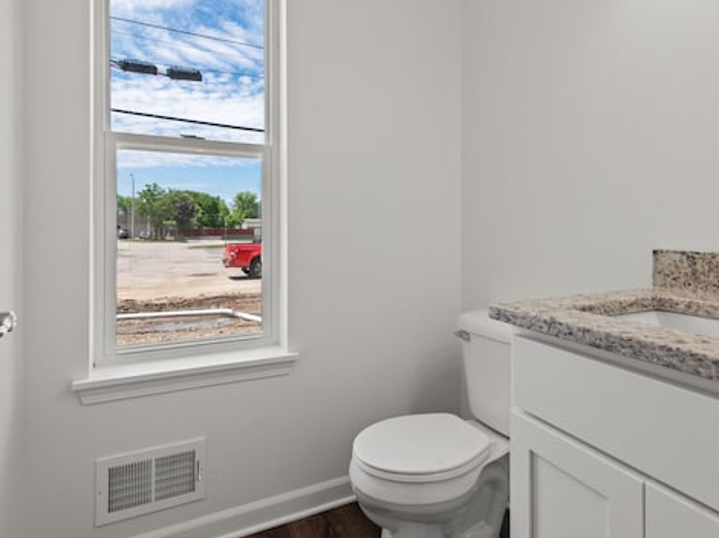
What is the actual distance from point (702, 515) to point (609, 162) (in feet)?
3.58

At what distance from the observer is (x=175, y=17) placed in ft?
5.96

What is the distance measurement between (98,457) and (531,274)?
1507 millimetres

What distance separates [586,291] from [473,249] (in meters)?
0.61

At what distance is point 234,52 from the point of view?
6.24ft

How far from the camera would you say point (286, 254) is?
6.13 feet

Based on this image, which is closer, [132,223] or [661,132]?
[661,132]

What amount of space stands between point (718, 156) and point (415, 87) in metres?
1.18

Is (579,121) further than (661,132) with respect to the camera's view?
Yes

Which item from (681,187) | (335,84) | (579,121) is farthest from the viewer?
(335,84)

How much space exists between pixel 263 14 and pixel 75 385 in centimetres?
142

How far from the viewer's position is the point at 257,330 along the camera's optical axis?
6.51 feet

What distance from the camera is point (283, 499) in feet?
6.23

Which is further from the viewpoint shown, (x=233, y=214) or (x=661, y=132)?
(x=233, y=214)

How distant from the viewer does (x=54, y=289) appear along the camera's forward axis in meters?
1.56

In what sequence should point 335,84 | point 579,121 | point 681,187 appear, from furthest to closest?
point 335,84 > point 579,121 > point 681,187

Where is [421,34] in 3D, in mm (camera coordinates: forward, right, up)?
(2058, 259, 976)

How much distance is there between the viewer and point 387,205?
6.70 feet

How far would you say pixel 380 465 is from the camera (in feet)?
4.73

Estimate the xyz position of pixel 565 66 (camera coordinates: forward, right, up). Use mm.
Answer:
(1631, 690, 679)

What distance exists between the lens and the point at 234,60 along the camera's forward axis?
6.25 feet

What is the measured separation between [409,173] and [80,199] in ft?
3.81

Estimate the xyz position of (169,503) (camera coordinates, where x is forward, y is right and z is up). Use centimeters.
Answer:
(173, -60, -74)
